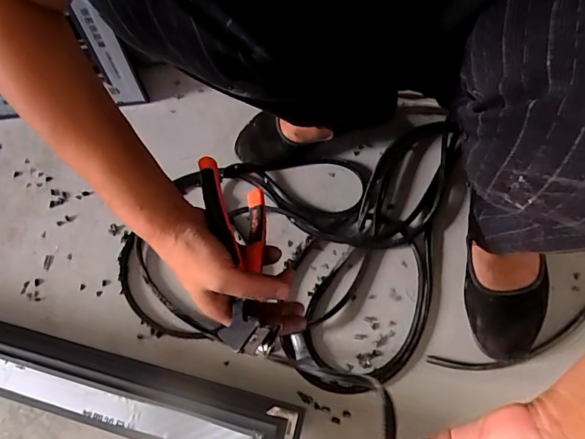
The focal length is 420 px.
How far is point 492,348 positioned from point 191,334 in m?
0.364

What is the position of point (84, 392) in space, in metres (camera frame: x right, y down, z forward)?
(-0.214, 0.177, 0.427)

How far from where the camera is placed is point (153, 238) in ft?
1.092

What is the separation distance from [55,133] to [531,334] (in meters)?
0.532

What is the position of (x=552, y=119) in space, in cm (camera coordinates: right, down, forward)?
(10.8, -4.1, 18.1)

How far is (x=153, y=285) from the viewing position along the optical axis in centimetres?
56.8

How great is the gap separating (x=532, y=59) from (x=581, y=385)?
0.618ft

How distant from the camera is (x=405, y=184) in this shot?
2.045 ft

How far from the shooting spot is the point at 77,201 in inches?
24.85

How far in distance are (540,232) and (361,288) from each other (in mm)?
276

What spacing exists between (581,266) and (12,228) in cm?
79.0

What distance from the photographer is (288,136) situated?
0.605 meters

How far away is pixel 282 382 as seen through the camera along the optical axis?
517mm

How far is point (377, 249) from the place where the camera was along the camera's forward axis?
0.577 m

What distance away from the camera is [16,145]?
0.680 meters

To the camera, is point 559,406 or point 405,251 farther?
point 405,251

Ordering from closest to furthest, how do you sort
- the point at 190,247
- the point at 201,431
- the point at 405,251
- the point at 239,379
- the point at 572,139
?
the point at 572,139 → the point at 190,247 → the point at 201,431 → the point at 239,379 → the point at 405,251

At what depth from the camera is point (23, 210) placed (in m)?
0.625

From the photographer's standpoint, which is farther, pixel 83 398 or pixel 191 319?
pixel 191 319

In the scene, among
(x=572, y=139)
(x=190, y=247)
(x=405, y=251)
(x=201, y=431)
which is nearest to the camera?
(x=572, y=139)

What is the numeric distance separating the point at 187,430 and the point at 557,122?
0.395 meters

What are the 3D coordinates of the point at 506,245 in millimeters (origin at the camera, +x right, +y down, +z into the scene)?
(183, 23, 371)

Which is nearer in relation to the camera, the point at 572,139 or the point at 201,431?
the point at 572,139
